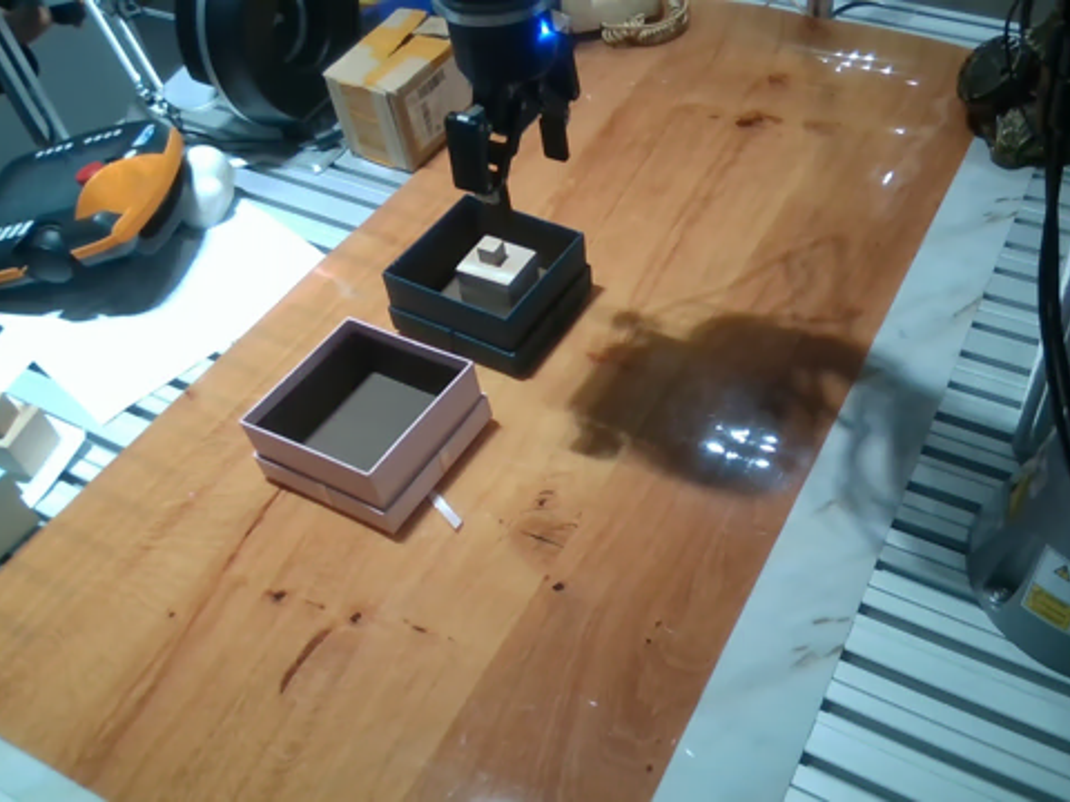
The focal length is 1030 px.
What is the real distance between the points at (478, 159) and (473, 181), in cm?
2.4
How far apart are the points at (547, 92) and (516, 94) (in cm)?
3.2
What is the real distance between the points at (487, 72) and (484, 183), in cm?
7.9
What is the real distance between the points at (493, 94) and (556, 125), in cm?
10.7
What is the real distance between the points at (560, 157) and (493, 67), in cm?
14.8
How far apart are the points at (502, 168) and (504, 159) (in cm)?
0.7
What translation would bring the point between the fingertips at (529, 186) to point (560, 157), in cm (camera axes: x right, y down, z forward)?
2.3, -2.9, 2.1
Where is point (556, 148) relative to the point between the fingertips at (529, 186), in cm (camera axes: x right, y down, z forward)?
2.0, -3.5, 1.6
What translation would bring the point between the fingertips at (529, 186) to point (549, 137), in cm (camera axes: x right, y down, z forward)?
1.5, -4.3, 1.1
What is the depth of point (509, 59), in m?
0.71
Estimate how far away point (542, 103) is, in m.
0.80
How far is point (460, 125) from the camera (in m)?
0.72
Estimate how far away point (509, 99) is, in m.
0.75
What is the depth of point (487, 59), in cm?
71.3
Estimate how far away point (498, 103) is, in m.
0.74
